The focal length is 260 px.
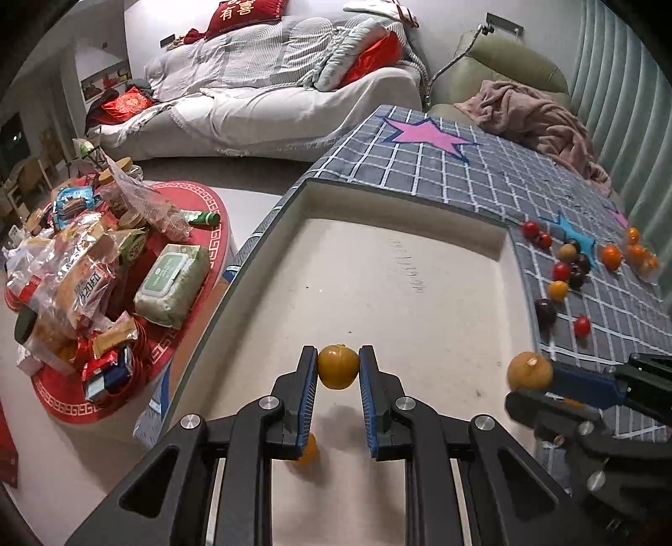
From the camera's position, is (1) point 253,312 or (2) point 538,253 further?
(2) point 538,253

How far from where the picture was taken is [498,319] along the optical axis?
0.18 meters

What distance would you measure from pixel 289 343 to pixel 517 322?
0.17 metres

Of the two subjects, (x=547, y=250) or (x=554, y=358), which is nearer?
(x=554, y=358)

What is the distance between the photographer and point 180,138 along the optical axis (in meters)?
1.14

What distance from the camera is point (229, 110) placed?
969 mm

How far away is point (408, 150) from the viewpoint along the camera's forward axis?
0.36 metres

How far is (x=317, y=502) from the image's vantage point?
109mm

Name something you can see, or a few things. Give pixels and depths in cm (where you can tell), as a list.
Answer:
- sofa (273, 97): 92.0 cm
- white tray (378, 261): 21.6 cm
- pink blanket (542, 122)
- red round mat (202, 198): 61.0 cm
- small orange fruit (338, 357): 11.4 cm

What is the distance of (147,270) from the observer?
0.40m

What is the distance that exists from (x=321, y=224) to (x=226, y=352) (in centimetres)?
14.6

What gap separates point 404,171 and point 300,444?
341mm

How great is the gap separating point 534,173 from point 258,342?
0.58 metres

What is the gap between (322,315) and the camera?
183mm

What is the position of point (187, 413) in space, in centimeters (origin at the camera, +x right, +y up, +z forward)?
(-9.1, -7.6, 12.4)

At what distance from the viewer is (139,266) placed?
0.39 meters

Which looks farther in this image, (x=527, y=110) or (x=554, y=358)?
(x=527, y=110)

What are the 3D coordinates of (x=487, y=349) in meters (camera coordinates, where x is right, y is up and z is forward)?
(0.112, -0.047, 0.169)
